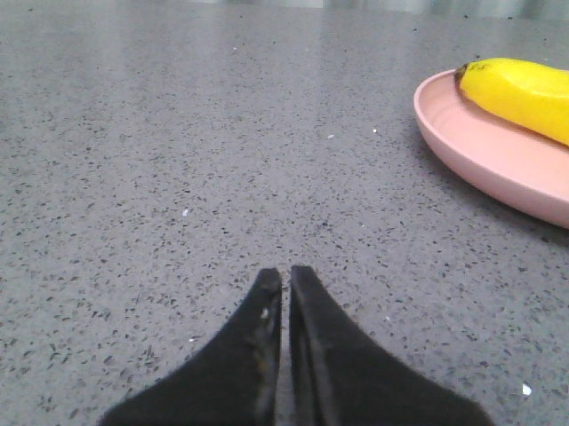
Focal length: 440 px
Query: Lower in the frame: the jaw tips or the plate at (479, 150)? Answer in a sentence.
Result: In the frame, the jaw tips appear lower than the plate at (479, 150).
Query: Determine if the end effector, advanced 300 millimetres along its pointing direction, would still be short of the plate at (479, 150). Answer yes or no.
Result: no
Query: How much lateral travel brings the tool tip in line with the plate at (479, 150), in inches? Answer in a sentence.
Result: The off-center distance of the plate at (479, 150) from the gripper centerline is 4.9 inches right.
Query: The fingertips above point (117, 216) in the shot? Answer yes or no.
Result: No.
